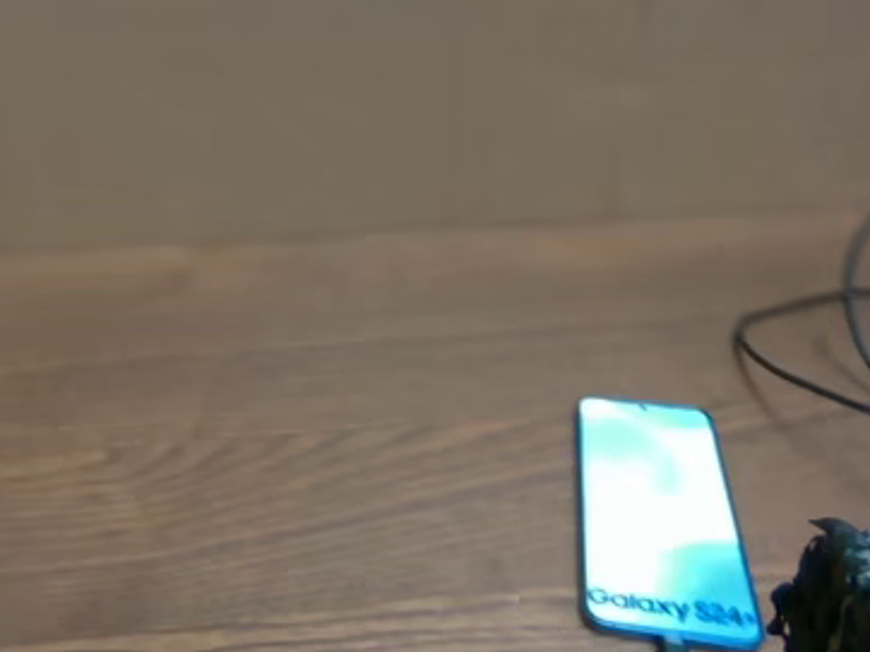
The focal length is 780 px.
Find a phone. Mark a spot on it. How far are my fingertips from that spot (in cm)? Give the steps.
Where the fingertips would meet: pixel (359, 591), depth: about 9.5 cm
Phone: pixel (666, 588), depth: about 35.0 cm
Forward = object depth - fingertip depth = 35.0 - 9.5 = 25.5 cm
Right of the fingertips: about 13.6 cm
Down from the fingertips: about 8.9 cm
Distance = sqrt(forward^2 + right^2 + down^2) = sqrt(25.5^2 + 13.6^2 + 8.9^2) = 30.2 cm
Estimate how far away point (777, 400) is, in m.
0.476
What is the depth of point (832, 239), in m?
0.659
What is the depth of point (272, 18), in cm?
57.4
